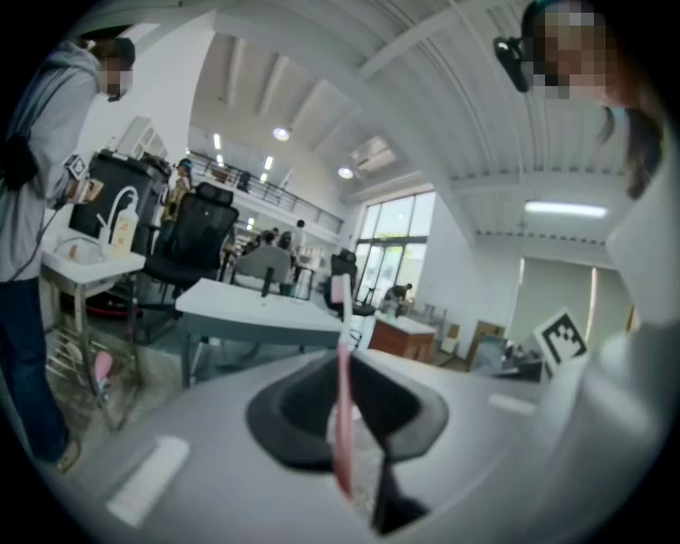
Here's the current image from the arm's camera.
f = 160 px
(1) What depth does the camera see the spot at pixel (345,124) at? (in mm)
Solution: ~4067 mm
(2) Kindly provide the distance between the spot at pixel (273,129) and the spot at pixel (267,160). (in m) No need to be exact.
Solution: ~1.25 m
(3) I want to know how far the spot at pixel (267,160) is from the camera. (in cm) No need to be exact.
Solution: ~503 cm
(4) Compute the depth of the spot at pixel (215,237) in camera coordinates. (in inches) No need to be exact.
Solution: ~43 in
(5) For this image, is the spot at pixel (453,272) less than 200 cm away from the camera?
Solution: Nope
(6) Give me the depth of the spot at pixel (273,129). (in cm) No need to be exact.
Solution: ~447 cm
